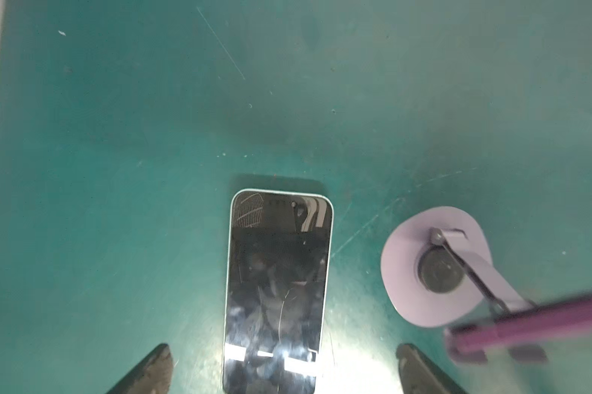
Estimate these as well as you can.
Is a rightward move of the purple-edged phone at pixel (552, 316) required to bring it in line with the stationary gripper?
No

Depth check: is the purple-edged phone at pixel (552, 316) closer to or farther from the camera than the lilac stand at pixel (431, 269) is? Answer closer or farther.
Closer

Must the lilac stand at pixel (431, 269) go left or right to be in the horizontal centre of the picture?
Left

